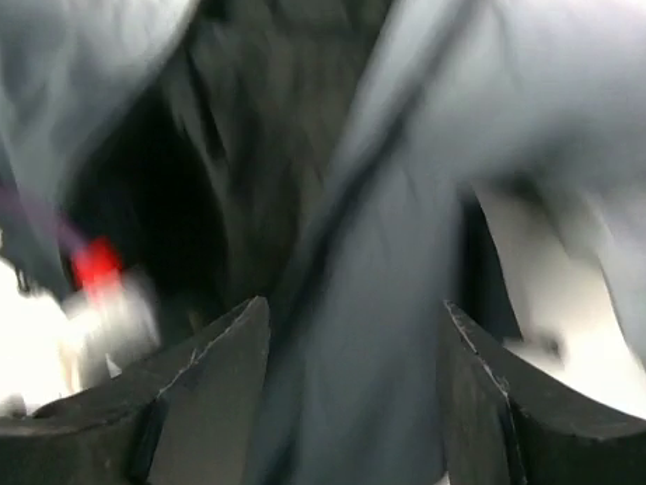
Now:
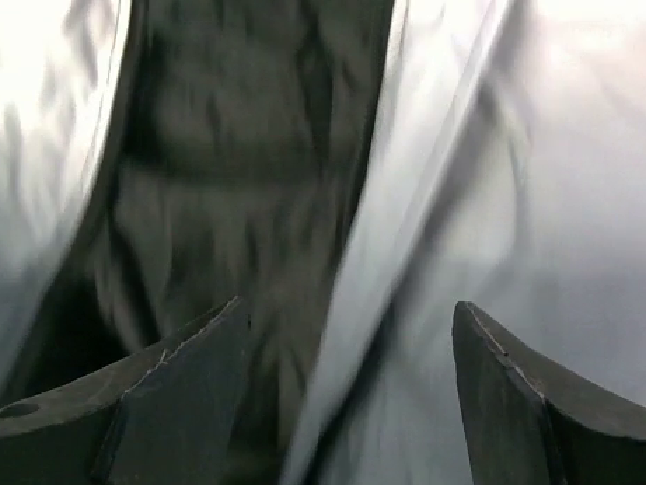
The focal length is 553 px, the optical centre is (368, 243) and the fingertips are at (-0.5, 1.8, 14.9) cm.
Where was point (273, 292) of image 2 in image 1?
[304, 123]
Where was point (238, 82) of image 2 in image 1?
out of view
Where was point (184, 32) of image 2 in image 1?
out of view
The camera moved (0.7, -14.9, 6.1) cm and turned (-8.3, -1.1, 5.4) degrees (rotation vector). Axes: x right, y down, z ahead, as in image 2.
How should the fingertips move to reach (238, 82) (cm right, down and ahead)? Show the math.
Match in image 1: out of view, so can't triangulate
Depth: about 27.4 cm
Right of the camera = (x - centre x) * depth / focal length = (238 - 368) * 27.4 / 553 = -6.4 cm
Down from the camera = (y - centre y) * depth / focal length = (82 - 243) * 27.4 / 553 = -8.0 cm
Offset = (right, down, depth) - fingertips = (-6.4, -8.0, 27.4) - (-0.5, 1.8, 14.9) = (-5.9, -9.8, 12.5) cm
Would closing now pinch that exact spot? no
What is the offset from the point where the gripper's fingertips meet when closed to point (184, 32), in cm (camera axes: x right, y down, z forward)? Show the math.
Match in image 1: out of view, so can't triangulate
Depth: about 27.2 cm
Right of the camera: about -9.2 cm
Down from the camera: about -10.5 cm
Offset = (right, down, depth) - fingertips = (-9.2, -10.5, 27.2) - (-0.5, 1.8, 14.9) = (-8.7, -12.3, 12.3) cm
Would closing now pinch that exact spot? no
